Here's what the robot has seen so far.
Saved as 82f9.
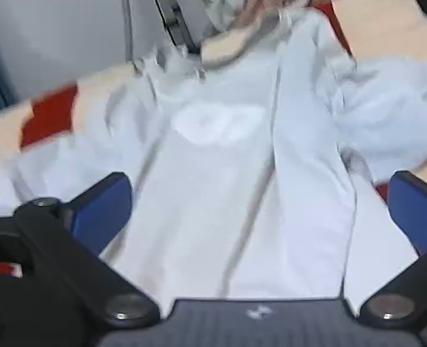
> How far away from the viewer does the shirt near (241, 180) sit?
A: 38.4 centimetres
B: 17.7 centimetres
A
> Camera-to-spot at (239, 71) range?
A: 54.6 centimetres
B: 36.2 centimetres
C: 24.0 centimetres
A
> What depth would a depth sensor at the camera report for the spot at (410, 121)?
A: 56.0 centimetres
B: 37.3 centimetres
B
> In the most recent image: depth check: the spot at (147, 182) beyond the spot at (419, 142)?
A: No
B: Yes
B
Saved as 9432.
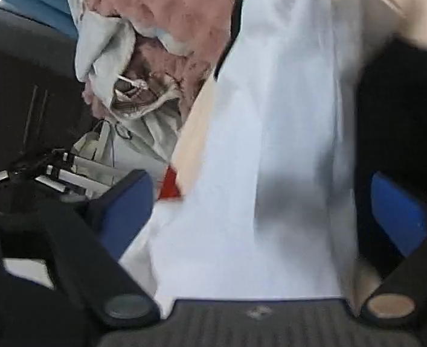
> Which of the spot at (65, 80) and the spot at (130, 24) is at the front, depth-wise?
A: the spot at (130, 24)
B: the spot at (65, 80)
A
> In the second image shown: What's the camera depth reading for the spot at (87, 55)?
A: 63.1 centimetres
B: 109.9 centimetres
B
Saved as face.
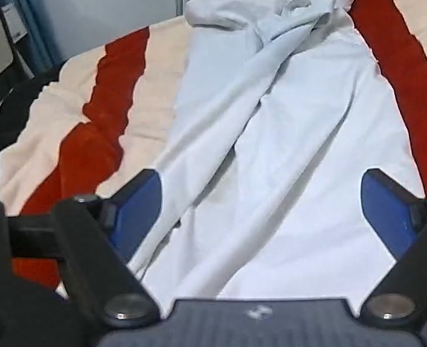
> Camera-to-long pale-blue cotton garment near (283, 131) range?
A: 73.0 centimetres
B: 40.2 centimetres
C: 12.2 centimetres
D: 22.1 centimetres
B
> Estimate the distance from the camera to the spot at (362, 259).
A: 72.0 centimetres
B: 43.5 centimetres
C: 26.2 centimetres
C
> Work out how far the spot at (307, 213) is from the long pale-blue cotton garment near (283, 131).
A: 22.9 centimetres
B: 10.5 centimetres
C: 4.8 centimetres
B
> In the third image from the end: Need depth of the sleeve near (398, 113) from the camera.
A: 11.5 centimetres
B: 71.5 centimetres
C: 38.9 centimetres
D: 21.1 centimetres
C
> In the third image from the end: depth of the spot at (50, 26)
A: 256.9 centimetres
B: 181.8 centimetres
B
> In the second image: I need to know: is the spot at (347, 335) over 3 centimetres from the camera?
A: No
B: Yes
B
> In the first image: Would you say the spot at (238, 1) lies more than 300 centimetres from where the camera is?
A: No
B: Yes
A
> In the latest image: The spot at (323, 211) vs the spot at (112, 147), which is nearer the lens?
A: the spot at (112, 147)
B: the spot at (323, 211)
B
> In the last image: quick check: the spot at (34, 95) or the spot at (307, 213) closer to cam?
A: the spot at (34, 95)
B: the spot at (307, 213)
B
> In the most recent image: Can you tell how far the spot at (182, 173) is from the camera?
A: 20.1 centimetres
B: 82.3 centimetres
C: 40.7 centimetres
C
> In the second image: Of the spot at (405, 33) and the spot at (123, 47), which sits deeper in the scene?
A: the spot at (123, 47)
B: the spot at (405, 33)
A
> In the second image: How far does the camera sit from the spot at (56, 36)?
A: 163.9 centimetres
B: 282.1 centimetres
A
